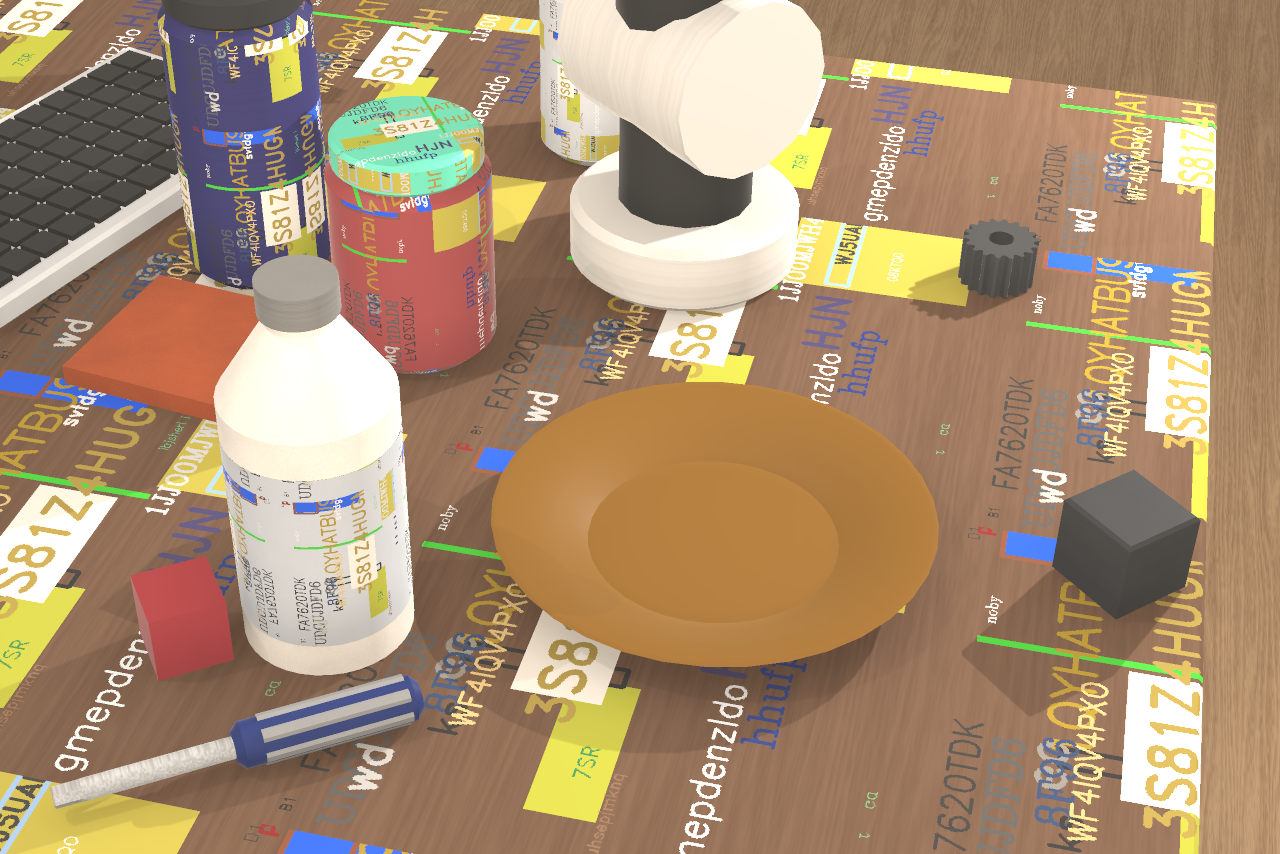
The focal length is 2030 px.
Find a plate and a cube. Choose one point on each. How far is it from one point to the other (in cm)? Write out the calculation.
Plate: at (714, 524), depth ≈ 84.8 cm
Cube: at (182, 617), depth ≈ 76.1 cm
Offset across the image ≈ 20.5 cm
Depth offset = 84.8 − 76.1 = 8.7 cm
Straight-line distance = √(offset across the image² + depth offset²) = √(20.5² + 8.7²) = 22.3 cm
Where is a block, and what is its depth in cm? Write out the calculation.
Position in the image: (1125, 543)
Opposite edges: (1071, 497), (1180, 588)
Size in pixels = √((1180 − 1071)² + (588 − 497)²) = 142 px
Physical size ≈ 6.0 cm
Depth = focal length × physical size / size in pixels = 2030 × 6.0 / 142 = 85.8 cm
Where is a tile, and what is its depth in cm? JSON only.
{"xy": [167, 347], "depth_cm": 93.4}
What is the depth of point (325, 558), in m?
0.743
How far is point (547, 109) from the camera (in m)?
1.083
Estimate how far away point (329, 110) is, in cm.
113.9
